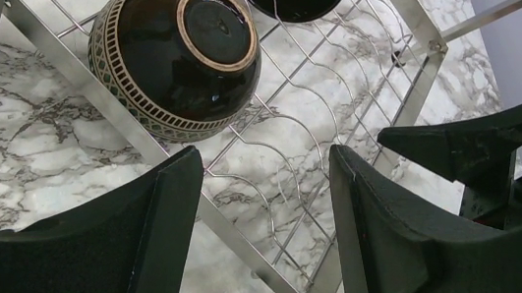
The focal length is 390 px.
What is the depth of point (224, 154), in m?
0.329
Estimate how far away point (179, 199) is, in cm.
11.4
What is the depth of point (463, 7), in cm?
74.7
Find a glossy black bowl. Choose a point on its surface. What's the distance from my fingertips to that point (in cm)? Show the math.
Where the fingertips would meet: pixel (265, 153), depth ≈ 14.9 cm
Glossy black bowl: pixel (174, 48), depth ≈ 20.6 cm
Forward = object depth − fingertip depth = 20.6 − 14.9 = 5.7 cm
Right of the fingertips ≈ -5.1 cm
Down from the fingertips ≈ -4.9 cm
Total distance = √(forward² + right² + down²) = √(5.7² + (-5.1)² + (-4.9)²) = 9.1 cm
